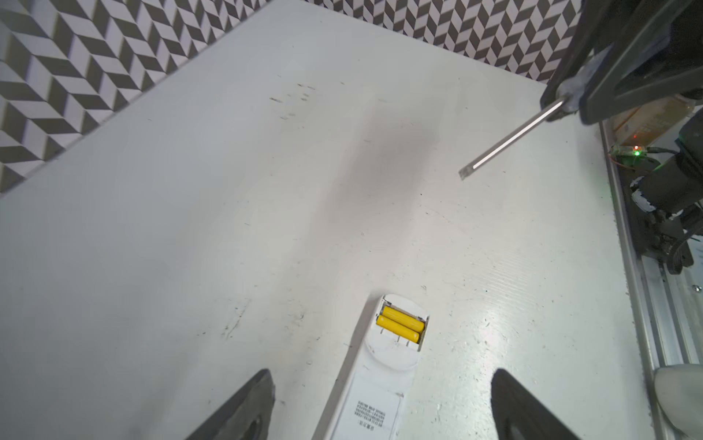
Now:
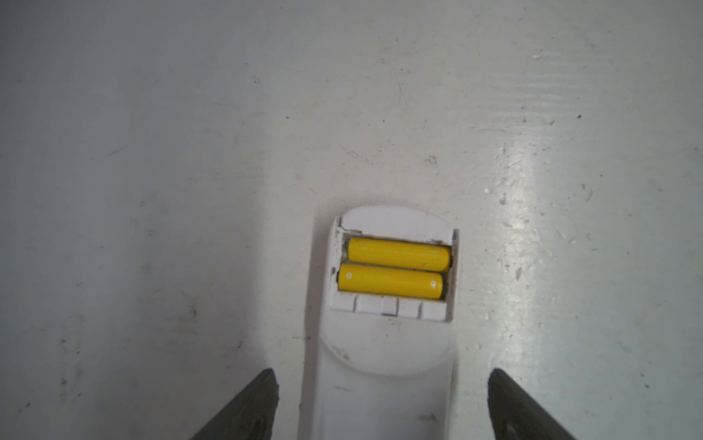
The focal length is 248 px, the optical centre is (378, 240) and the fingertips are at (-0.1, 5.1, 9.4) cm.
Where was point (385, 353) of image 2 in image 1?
[389, 355]
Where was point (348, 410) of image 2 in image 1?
[366, 379]
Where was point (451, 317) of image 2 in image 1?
[419, 350]
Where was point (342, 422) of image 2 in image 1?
[361, 384]
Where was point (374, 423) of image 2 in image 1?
[375, 389]
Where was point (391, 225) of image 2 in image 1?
[404, 305]
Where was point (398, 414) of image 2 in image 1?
[388, 388]
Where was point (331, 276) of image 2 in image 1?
[375, 317]
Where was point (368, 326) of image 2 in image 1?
[385, 341]
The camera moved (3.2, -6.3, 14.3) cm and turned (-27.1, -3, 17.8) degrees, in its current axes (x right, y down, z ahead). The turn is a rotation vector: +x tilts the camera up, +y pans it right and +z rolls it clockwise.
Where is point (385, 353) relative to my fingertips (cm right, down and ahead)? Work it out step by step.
Same point in image 1: (389, 355)
Lens distortion: small
Corrected for the turn = (389, 355) rotated by (27.1, 3, -17.8) degrees = (415, 222)
Disparity in y = 222 - 353 = -131 px
Pixels from centre = 222 - 240 = -18 px
Depth = (focal length × move down - pixels from centre × move ahead) / disparity = (248 × (-6.3) - (-18) × 14.3) / (-131) = (-1562.4 - (-257.4)) / (-131) = -1305 / (-131) = 10.0 cm
Right of the camera ≈ 0.2 cm
Down from the camera ≈ 4.2 cm
From the fingertips = (right, down, depth) - fingertips = (0.2, 4.2, 10.0) - (-0.1, 5.1, 9.4) = (0.3, -0.9, 0.6) cm
Between the fingers? maybe
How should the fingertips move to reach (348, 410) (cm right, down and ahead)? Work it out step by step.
Same point in image 1: (366, 379)
Lens distortion: small
Corrected for the turn = (366, 379) rotated by (27.1, 3, -17.8) degrees = (401, 247)
Disparity in y = 247 - 410 = -163 px
Pixels from centre = 247 - 240 = 7 px
Depth = (focal length × move down - pixels from centre × move ahead) / disparity = (248 × (-6.3) - 7 × 14.3) / (-163) = (-1562.4 - 100.1) / (-163) = -1662.5 / (-163) = 10.2 cm
Right of the camera ≈ -1.3 cm
Down from the camera ≈ 6.5 cm
From the fingertips = (right, down, depth) - fingertips = (-1.3, 6.5, 10.2) - (-0.1, 5.1, 9.4) = (-1.2, 1.4, 0.8) cm
Between the fingers? maybe
